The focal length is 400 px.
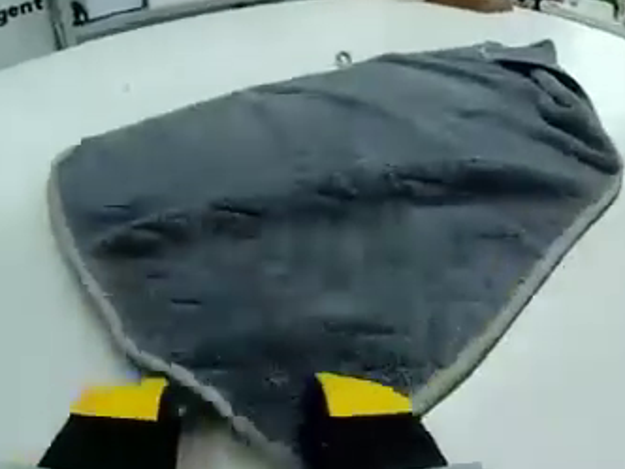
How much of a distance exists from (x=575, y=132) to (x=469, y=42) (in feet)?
1.430

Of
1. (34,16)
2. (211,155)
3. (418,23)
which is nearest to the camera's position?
(211,155)

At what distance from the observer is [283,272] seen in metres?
0.175

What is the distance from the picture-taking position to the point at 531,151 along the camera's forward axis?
27.3cm

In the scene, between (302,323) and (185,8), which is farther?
(185,8)

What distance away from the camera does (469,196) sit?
0.225 m

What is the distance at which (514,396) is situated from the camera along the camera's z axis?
0.130 metres

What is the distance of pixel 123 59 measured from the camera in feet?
1.966

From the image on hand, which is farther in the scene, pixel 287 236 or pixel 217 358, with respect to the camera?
pixel 287 236

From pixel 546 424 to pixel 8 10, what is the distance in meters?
2.841

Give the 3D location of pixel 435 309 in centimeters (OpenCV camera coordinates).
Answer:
(5.2, 3.1, 15.9)

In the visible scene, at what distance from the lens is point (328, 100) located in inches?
13.50

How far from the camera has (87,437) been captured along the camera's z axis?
7.3 cm

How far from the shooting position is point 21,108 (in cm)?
42.2

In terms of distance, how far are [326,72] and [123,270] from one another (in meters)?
0.342

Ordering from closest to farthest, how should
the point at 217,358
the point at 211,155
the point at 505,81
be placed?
1. the point at 217,358
2. the point at 211,155
3. the point at 505,81

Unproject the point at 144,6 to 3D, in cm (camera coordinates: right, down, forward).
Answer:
(-97.6, -138.5, 197.0)

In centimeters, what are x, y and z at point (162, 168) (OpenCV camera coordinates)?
(-9.8, -4.3, 24.8)

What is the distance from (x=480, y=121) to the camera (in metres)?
0.316

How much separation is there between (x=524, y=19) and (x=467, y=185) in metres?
1.294

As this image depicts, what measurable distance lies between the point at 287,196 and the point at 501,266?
0.119 m

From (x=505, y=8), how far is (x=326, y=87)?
1330 mm
